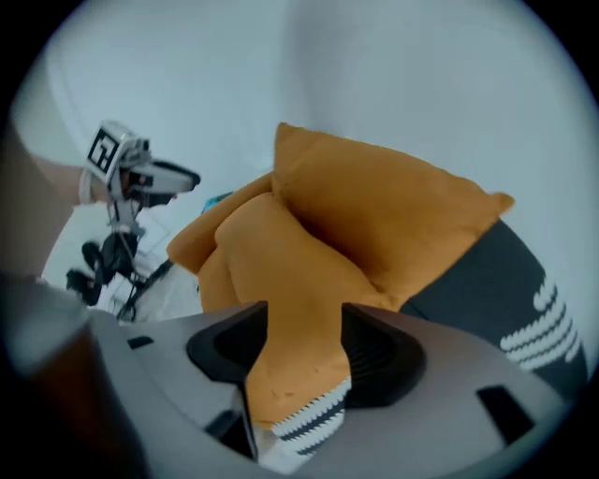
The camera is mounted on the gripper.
Is distance camera to the spot at (433, 263) smaller than 10 inches?
Answer:
Yes
which is deeper the spot at (328, 196) or the spot at (430, 254)
Answer:
The spot at (328, 196)
How far from the spot at (328, 196) is the spot at (430, 254), in inches?
Answer:
6.3 inches
If I'm looking through this camera, how far away is the spot at (326, 233), in inches?
Answer:
9.4 inches
Estimate how far from the lens the spot at (399, 118) is. Give it in inches.
Answer:
7.5 inches
